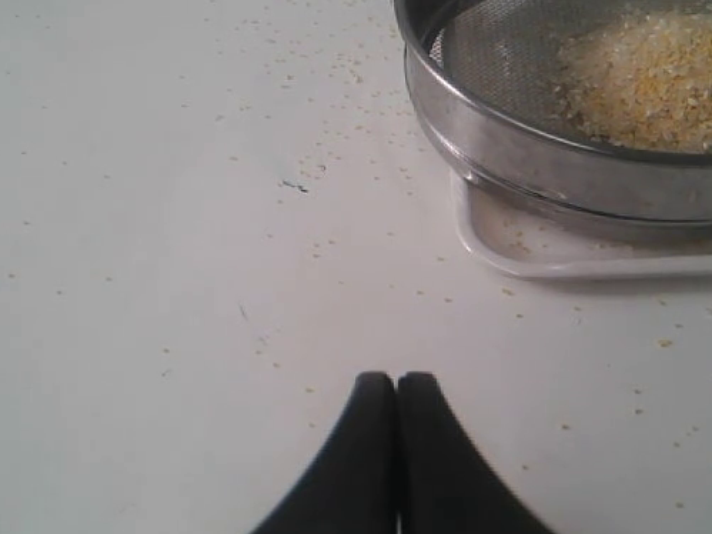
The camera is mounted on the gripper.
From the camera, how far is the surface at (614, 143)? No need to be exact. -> Approx. 29 cm.
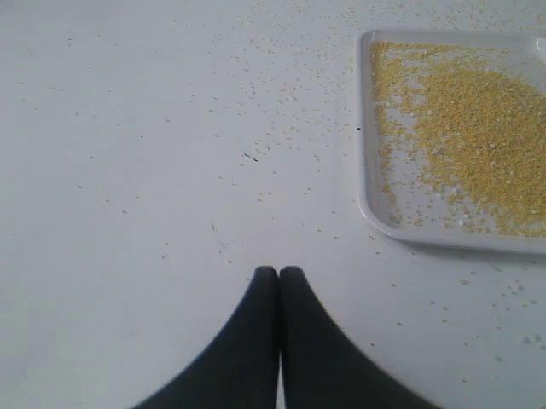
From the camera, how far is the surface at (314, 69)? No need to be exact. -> Approx. 40 cm.
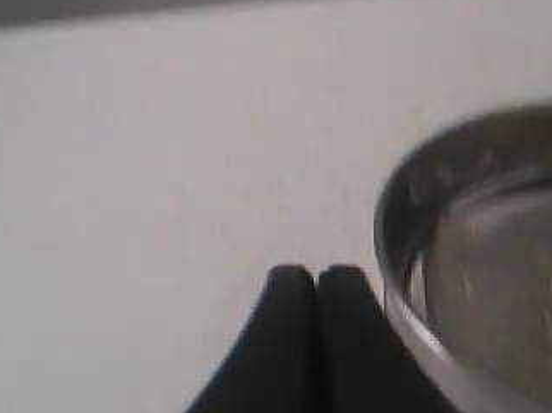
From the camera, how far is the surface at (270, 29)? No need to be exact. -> Approx. 69 cm.
